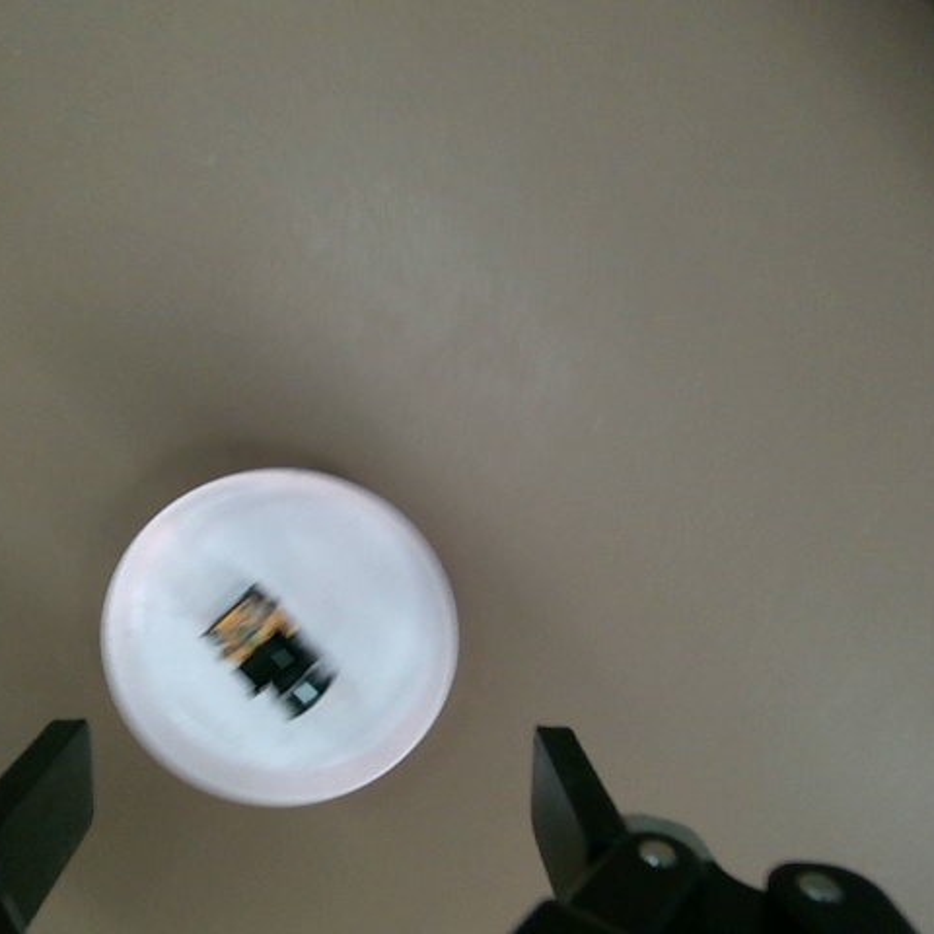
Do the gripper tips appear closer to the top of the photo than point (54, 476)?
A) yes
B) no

B

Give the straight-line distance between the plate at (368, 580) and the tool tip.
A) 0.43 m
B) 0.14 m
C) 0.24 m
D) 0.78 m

C

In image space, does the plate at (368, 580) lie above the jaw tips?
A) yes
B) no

A

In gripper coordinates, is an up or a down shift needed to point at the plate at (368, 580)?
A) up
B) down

B

